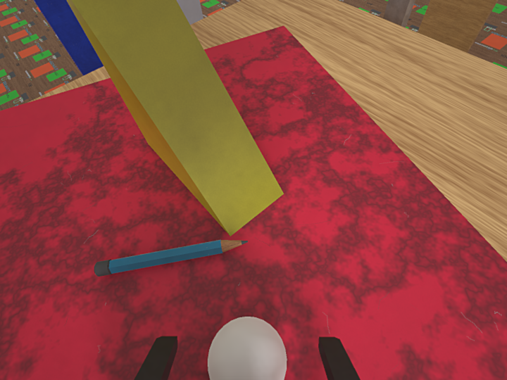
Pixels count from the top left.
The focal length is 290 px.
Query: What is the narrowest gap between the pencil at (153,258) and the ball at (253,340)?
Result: ~47 mm
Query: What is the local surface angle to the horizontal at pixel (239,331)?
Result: ~36°
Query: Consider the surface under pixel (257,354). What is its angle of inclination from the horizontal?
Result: ~21°
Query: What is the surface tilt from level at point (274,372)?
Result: ~49°
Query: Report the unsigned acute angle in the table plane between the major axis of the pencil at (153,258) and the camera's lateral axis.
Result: ~9°
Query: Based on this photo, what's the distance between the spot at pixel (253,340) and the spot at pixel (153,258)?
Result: ~91 mm
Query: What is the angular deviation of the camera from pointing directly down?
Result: ~33°
